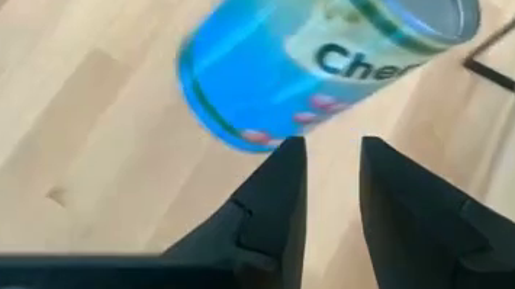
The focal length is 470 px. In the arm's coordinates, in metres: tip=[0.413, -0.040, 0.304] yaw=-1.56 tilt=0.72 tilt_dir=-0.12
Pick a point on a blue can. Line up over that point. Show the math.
Blue can: at (309, 60)
Going straight down, the gripper lands at: (248, 232)
Gap right in the image ~ 0.003 m
Gap up in the image ~ 0.040 m
Image right, in the arm's axes = (cos(yaw), sin(yaw)) = (cos(-1.56), sin(-1.56)) = (0.011, -1.000)
Image up, in the arm's axes = (-sin(yaw), cos(yaw)) = (1.000, 0.011)
Move = gap right * image right + gap up * image up = 0.003 * (0.011, -1.000) + 0.040 * (1.000, 0.011) = (0.040, -0.003) m
Target = tip + move = (0.413, -0.040) + (0.040, -0.003) = (0.453, -0.043) m
Distance to move = sqrt(0.040**2 + (-0.003)**2) = 0.040 m
Lined up before moving (within 0.02 m)? 0.040 >= 0.02, so no
